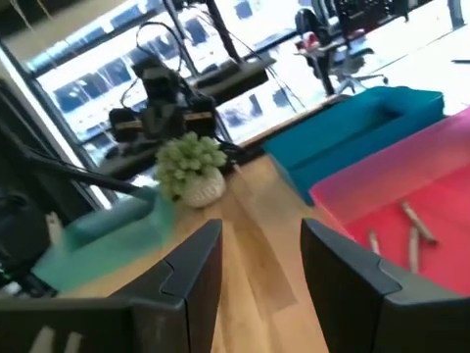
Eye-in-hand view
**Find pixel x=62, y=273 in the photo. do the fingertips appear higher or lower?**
higher

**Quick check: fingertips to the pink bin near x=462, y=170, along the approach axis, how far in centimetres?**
28.5

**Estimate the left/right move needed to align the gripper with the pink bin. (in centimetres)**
27.8 to the right

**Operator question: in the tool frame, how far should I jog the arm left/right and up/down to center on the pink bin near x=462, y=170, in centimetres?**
27.8 to the right, 7.7 down

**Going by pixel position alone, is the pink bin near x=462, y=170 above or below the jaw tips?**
above

